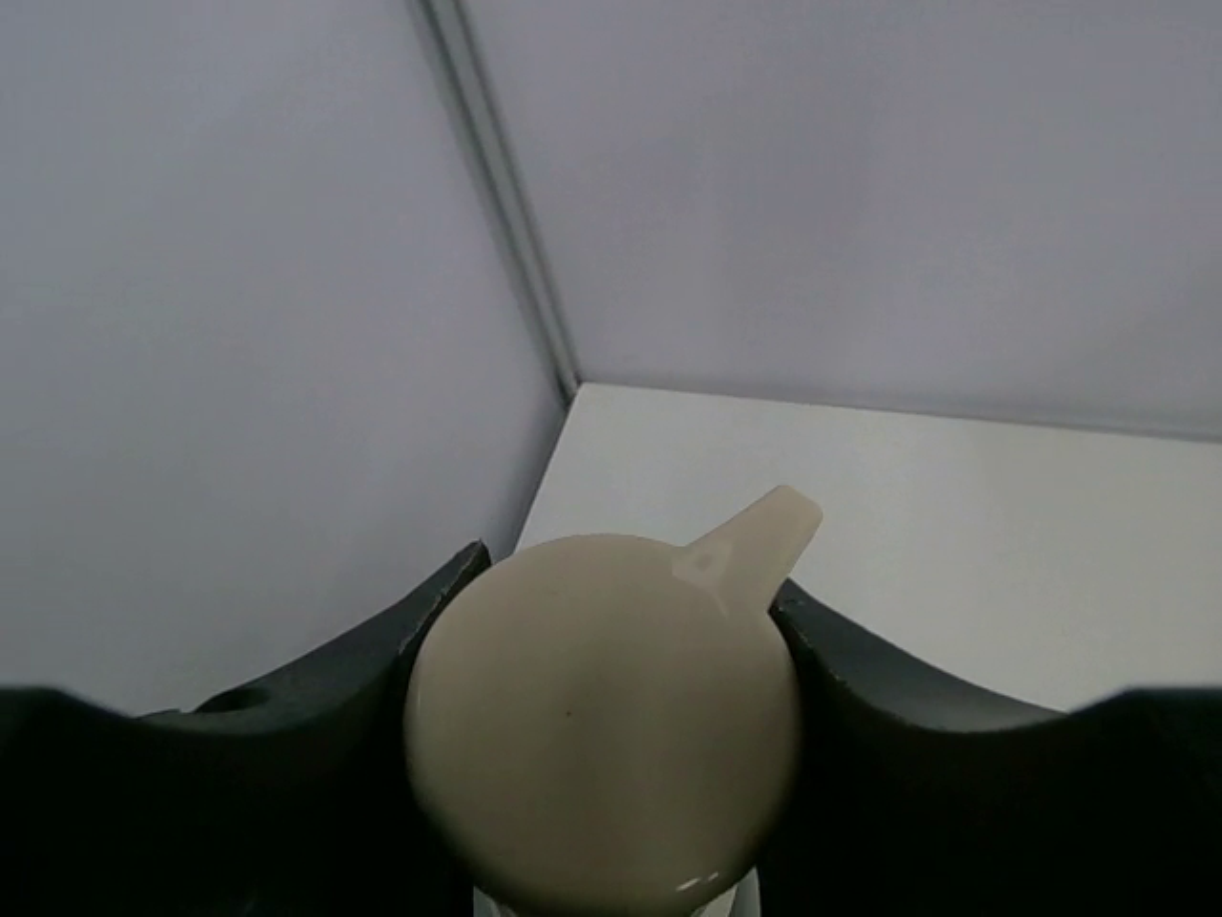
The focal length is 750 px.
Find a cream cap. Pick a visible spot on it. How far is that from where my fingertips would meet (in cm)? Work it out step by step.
Where the fingertips would meet: pixel (608, 553), depth ≈ 14.9 cm
Cream cap: pixel (602, 717), depth ≈ 8.8 cm
Forward = object depth − fingertip depth = 8.8 − 14.9 = -6.1 cm
Right of the fingertips ≈ 0.0 cm
Down from the fingertips ≈ 1.2 cm
Total distance = √(forward² + right² + down²) = √((-6.1)² + 0.0² + 1.2²) = 6.2 cm
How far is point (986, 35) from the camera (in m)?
0.470
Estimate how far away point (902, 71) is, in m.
0.499
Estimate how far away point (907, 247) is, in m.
0.604
